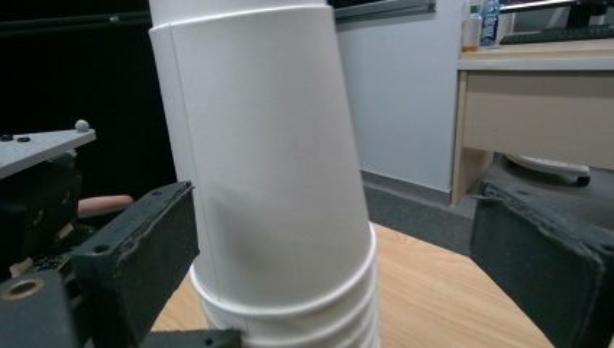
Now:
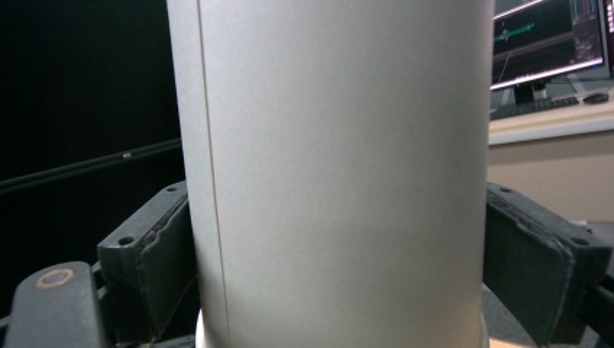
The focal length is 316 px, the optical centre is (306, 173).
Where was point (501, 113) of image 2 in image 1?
[548, 35]
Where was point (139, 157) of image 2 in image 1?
[129, 23]
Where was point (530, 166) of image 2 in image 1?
[559, 100]
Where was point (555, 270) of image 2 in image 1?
on the gripper
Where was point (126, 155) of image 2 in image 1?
[113, 19]
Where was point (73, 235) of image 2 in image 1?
[55, 102]
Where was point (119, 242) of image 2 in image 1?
on the gripper
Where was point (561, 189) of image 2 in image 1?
[582, 130]
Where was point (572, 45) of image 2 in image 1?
out of view
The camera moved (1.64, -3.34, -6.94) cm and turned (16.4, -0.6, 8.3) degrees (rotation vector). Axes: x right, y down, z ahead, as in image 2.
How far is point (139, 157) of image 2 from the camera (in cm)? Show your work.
Match in image 1: (129, 23)
Lens distortion: small
Without the rotation = (129, 23) rotated by (-16.4, 0.6, -8.3) degrees = (134, 147)
Disparity in y = 147 - 157 = -10 px
Pixels from centre = 147 - 173 = -26 px
Depth = (focal length * move down - pixels from centre * move ahead) / disparity = (316 * (-3.34) - (-26) * (-6.94)) / (-10) = (-1055.44 - 180.44) / (-10) = -1235.88 / (-10) = 123.6 cm
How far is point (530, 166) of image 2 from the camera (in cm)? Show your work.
Match in image 1: (559, 100)
Lens distortion: small
Without the rotation = (559, 100) rotated by (-16.4, 0.6, -8.3) degrees = (548, 157)
Disparity in x = 548 - 530 = 18 px
Pixels from centre = 548 - 306 = 242 px
Depth = (focal length * move right - pixels from centre * move ahead) / disparity = (316 * 1.64 - 242 * (-6.94)) / 18 = (518.24 - (-1679.48)) / 18 = 2197.72 / 18 = 122.1 cm
